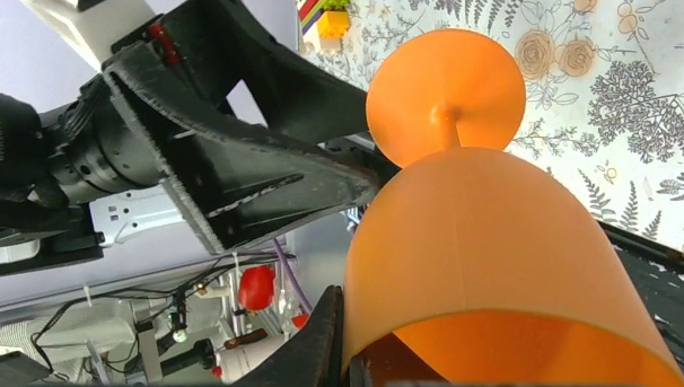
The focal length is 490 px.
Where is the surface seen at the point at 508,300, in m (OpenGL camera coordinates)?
(0.030, -0.019, -0.086)

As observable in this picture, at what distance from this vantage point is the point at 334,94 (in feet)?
0.92

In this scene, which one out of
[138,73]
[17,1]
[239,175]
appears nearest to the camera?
[138,73]

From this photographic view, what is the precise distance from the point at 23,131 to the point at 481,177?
0.23 metres

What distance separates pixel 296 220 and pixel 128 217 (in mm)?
375

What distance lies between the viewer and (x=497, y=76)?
0.21m

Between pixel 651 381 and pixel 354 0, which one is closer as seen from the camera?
pixel 651 381

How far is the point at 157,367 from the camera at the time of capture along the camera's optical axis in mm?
940

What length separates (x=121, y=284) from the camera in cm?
86.8

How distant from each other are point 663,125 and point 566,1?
119 mm

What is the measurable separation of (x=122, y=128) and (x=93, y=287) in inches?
28.32

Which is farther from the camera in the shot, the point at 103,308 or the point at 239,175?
the point at 103,308

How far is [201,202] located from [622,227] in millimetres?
301

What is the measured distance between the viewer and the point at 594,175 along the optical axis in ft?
1.21

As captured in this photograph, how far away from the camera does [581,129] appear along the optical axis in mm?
374

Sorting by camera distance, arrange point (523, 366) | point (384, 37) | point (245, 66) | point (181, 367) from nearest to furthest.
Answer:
point (523, 366) → point (245, 66) → point (384, 37) → point (181, 367)

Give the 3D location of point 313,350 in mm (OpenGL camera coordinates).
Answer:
(-5, -28, -87)

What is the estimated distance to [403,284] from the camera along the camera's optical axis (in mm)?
98

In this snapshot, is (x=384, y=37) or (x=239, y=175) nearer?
(x=239, y=175)

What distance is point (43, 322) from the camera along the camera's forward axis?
0.83 metres

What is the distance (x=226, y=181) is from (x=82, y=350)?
2.714 feet

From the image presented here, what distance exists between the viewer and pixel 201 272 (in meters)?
0.93

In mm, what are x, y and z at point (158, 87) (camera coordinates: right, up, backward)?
(-73, 42, -199)
